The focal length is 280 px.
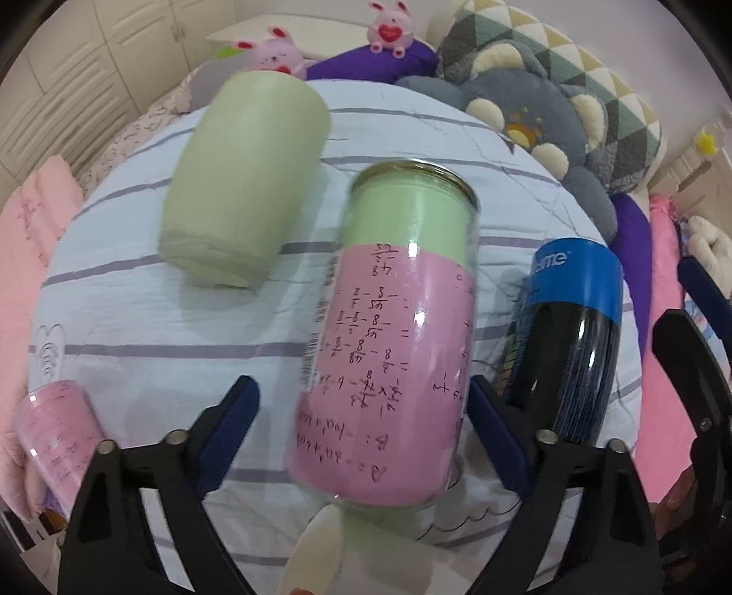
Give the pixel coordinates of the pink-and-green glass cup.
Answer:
(389,339)

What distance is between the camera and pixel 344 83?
8.36 inches

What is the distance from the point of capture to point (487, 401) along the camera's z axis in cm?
8.6

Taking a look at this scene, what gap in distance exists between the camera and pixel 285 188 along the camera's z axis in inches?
4.83

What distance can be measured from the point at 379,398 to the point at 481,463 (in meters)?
0.101

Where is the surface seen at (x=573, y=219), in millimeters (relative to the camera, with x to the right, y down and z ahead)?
(187, -72, 187)

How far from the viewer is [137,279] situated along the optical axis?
142 millimetres

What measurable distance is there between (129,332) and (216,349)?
6.8cm

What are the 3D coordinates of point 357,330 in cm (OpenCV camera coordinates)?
(-0.1, 0.9, 8.9)

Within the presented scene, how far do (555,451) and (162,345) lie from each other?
0.613ft

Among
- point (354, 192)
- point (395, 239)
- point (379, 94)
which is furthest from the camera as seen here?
point (379, 94)

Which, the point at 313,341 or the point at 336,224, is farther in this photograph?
the point at 336,224

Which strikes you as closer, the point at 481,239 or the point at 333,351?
the point at 333,351

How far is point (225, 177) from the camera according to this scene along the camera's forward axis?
10.2 centimetres

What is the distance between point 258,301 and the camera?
5.76 inches

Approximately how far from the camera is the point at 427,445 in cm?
7.7

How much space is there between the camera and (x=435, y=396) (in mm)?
82

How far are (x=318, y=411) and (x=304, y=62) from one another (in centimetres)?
53.6
